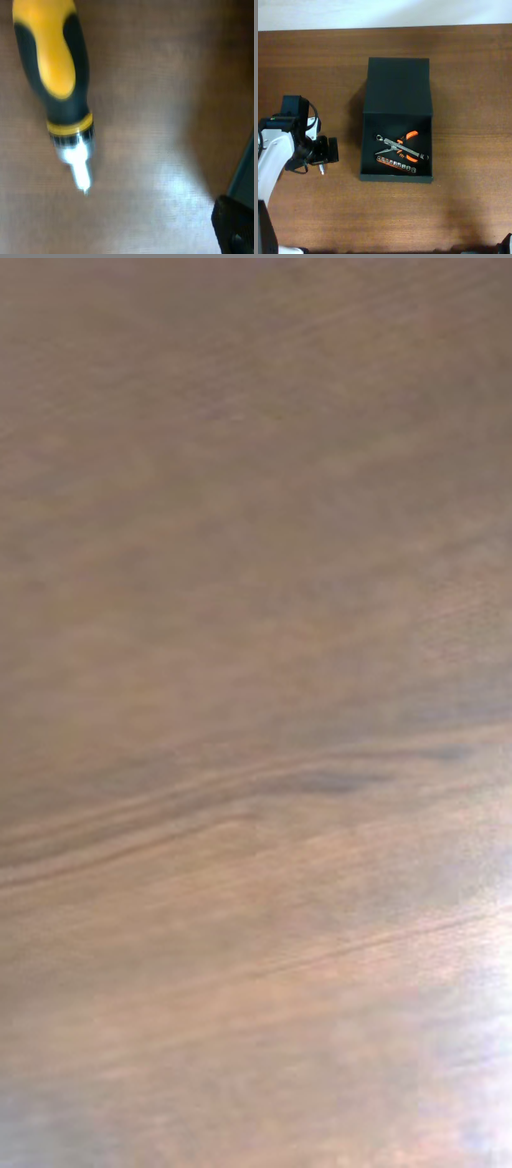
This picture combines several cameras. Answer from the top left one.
where's the screwdriver at 57,67 from the tool tip, lateral vertical and depth
(Unit: m) Reply in plain English.
Answer: Looks like 0.020 m to the left, 0.053 m up and 0.025 m forward.
